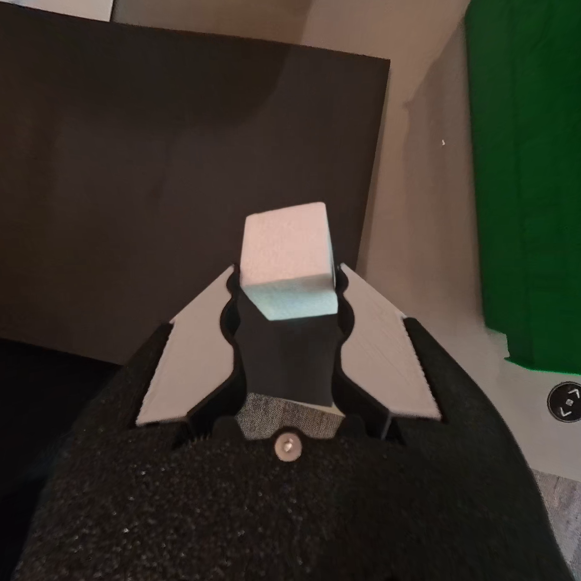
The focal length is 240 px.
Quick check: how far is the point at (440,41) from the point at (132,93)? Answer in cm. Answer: The point at (440,41) and the point at (132,93) sit about 26.4 cm from each other.
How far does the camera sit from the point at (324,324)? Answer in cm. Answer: The point at (324,324) lies at roughly 19.3 cm from the camera.
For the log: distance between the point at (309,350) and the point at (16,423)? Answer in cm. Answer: The vector from the point at (309,350) to the point at (16,423) has a length of 21.0 cm.
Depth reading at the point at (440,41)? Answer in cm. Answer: The point at (440,41) sits 20.5 cm from the camera.
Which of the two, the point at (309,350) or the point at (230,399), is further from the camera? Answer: Between the point at (309,350) and the point at (230,399), the greater distance from the camera belongs to the point at (309,350).
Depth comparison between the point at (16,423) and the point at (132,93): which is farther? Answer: Of the point at (16,423) and the point at (132,93), the one sitting further away is the point at (132,93).
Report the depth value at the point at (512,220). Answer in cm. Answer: From the viewpoint of this photo, the point at (512,220) is 16.6 cm away.
